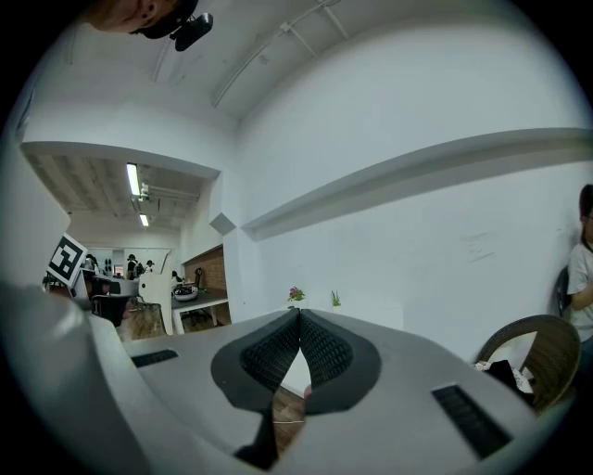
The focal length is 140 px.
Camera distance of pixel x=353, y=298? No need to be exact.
0.78 metres.

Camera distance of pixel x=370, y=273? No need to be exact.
0.73 metres.

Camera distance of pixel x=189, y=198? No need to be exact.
3.02 metres.

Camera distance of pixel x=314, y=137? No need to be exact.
0.81 metres.

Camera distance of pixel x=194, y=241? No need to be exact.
3.07 metres.

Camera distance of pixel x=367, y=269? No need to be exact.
0.74 metres.

